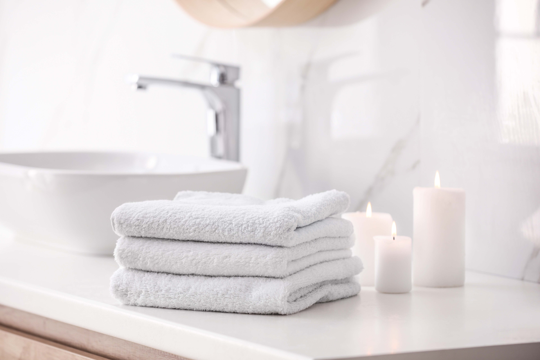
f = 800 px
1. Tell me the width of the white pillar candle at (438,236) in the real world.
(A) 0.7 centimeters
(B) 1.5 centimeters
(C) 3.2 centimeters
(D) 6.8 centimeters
(D)
